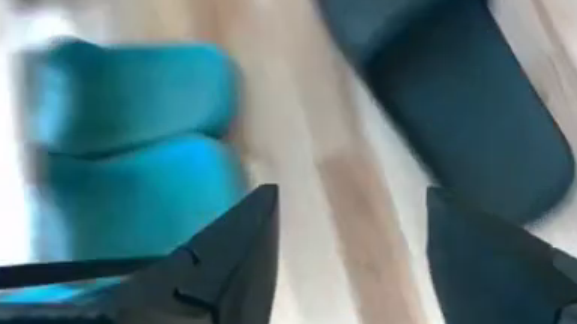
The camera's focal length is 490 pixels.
**Question:** Can you tell if the surface at 413,14 is closer to the camera than the surface at 140,45? (Y/N)
**Answer:** Y

**Question:** Estimate depth: the black slide @ 448,77. Give it in m. Leave out the unit.
**Answer:** 0.292

**Question:** The surface at 326,83 from the black slide @ 448,77, distance? Give it in m. Leave out the unit.
**Answer:** 0.090

**Question:** Of the surface at 326,83 and the surface at 538,87, is the latter farther from the camera? (Y/N)
**Answer:** N

**Question:** How far does the surface at 169,84 lie from the point of view of this shot? Give it in m. Leave out the unit.
**Answer:** 0.364

**Question:** How far back from the lens is the surface at 538,26? Give it in m. Leave out the unit.
**Answer:** 0.295

**Question:** How far off is the surface at 448,168 from whoever took this picture? Give it in m. Leave out the unit.
**Answer:** 0.291

